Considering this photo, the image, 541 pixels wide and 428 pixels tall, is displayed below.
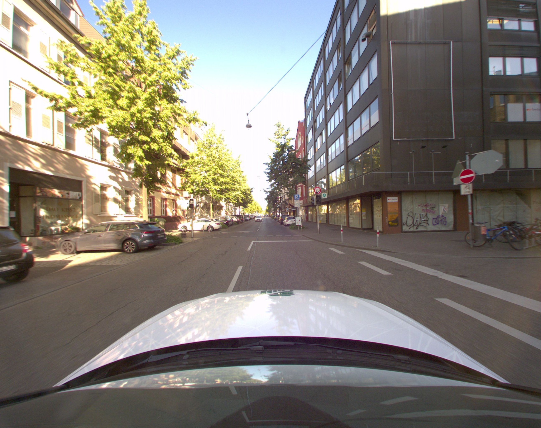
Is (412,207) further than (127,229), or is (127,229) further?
(412,207)

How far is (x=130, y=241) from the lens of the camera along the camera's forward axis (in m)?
9.16

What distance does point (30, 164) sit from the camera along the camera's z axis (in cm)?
1042

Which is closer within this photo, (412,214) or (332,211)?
(412,214)

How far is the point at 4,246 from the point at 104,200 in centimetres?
1299

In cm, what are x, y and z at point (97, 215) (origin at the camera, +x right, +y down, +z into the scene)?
(-1267, 20, 1447)

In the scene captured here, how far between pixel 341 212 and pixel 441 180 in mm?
8984

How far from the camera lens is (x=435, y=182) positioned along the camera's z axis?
521 inches

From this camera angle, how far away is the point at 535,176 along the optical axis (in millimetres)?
13502

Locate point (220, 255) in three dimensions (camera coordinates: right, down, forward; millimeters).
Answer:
(-2193, 1697, 8188)

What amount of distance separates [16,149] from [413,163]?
71.9 ft

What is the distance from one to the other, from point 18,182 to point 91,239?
224 inches

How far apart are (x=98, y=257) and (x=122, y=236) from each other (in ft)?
4.01

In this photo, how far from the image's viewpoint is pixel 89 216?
13.9m

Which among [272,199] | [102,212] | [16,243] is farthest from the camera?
[272,199]

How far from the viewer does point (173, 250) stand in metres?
10.0

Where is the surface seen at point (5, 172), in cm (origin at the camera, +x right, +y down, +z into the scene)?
(-1252, -184, 943)

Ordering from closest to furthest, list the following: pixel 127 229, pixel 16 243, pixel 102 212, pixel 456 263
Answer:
1. pixel 16 243
2. pixel 456 263
3. pixel 127 229
4. pixel 102 212

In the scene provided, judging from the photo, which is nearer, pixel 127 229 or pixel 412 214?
pixel 127 229

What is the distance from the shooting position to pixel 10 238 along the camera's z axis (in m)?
4.91

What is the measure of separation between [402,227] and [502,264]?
7499 millimetres

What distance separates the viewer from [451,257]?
7.20 meters

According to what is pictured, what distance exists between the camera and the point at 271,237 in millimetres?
14524
